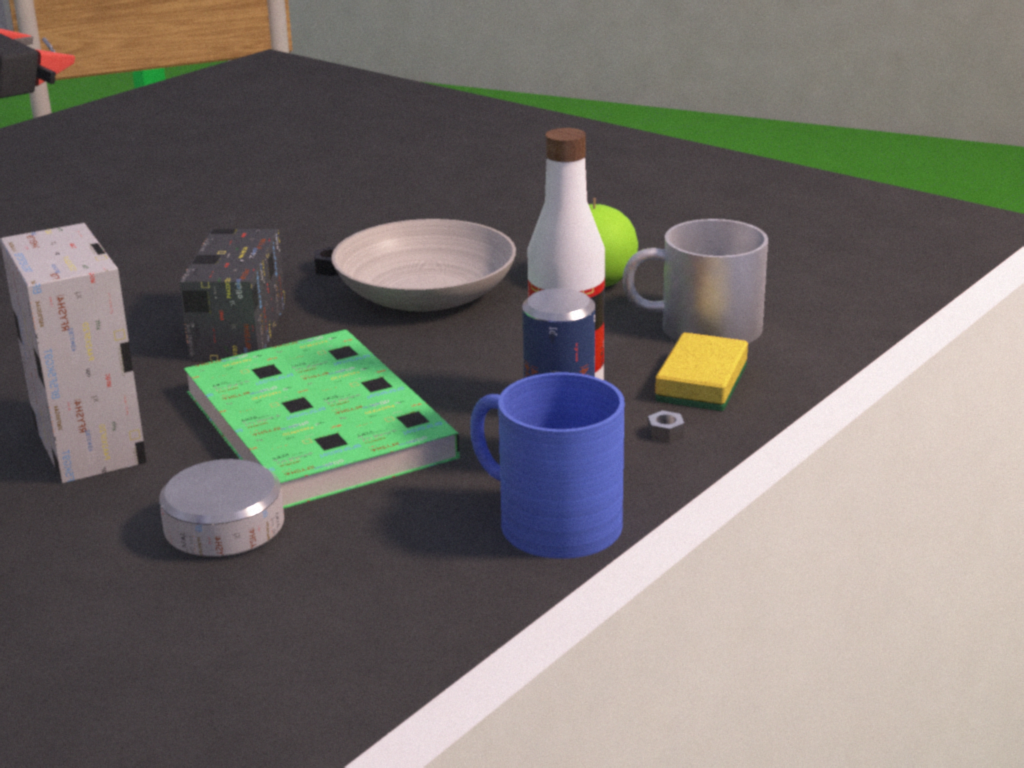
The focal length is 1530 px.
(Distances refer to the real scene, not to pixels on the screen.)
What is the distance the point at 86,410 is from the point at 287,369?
7.37 inches

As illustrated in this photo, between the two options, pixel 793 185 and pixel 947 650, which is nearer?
pixel 947 650

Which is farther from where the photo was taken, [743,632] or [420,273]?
[420,273]

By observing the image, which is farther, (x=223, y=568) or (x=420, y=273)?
(x=420, y=273)

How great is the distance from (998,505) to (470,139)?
1.09 metres

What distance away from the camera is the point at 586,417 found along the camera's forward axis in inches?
43.04

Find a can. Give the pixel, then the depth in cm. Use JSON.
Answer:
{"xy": [222, 508], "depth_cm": 105.5}

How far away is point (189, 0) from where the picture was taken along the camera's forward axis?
2.37m

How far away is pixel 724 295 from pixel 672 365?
0.10 metres

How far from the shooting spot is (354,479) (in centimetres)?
114.3

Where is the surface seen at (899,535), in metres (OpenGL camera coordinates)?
(0.199, -0.078, -0.784)

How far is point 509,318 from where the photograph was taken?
55.40 inches

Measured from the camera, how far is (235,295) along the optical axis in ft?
4.29

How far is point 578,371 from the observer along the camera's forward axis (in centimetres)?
111.5

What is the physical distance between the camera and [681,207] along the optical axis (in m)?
1.65

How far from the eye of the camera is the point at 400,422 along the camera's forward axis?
46.71 inches

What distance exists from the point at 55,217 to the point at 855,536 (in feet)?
3.83

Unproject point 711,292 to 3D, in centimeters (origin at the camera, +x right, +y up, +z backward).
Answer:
(17.2, 7.9, -131.9)
